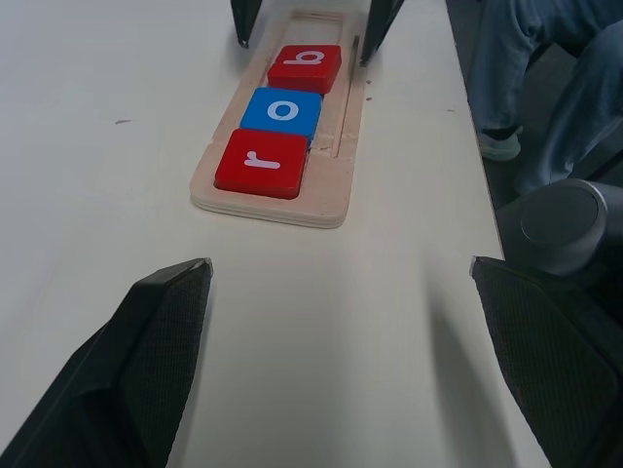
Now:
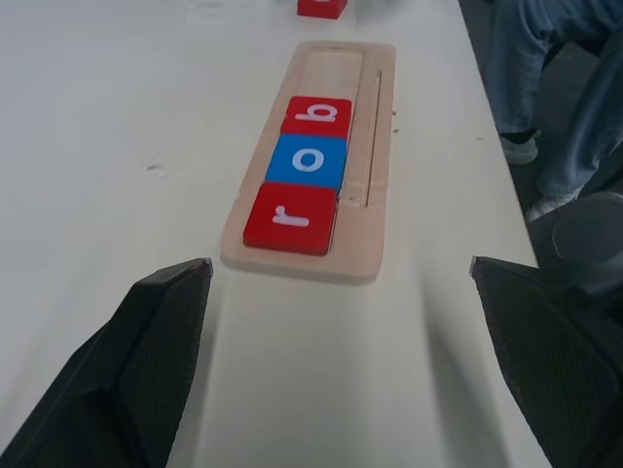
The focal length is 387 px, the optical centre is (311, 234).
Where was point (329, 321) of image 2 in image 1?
[294, 259]
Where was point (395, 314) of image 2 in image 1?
[359, 255]
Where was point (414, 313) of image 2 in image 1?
[377, 255]
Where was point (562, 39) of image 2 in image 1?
[548, 38]
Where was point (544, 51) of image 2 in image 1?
[531, 49]
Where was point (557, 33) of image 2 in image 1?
[544, 31]
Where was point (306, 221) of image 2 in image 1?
[277, 165]
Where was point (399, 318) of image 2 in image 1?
[363, 258]
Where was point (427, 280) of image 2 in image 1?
[392, 226]
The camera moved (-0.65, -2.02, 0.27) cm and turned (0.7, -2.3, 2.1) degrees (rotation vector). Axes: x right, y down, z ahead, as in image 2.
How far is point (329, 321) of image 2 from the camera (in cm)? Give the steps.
Match in image 1: (294, 259)
Lens distortion: small
Corrected for the turn = (294, 259) rotated by (-0.7, 2.3, -2.1) degrees = (311, 264)
Shift in y = 264 - 321 = -57 px
Pixels from centre = 264 - 234 = 30 px
Depth = (focal length × move down - pixels from centre × move ahead) / shift = (387 × (-2.02) - 30 × 0.27) / (-57) = (-781.74 - 8.1) / (-57) = -789.84 / (-57) = 13.9 cm
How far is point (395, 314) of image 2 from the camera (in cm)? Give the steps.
Match in image 1: (359, 255)
Lens distortion: small
Corrected for the turn = (359, 255) rotated by (-0.7, 2.3, -2.1) degrees = (376, 258)
Shift in y = 258 - 314 = -56 px
Pixels from centre = 258 - 234 = 24 px
Depth = (focal length × move down - pixels from centre × move ahead) / shift = (387 × (-2.02) - 24 × 0.27) / (-56) = (-781.74 - 6.48) / (-56) = -788.22 / (-56) = 14.1 cm
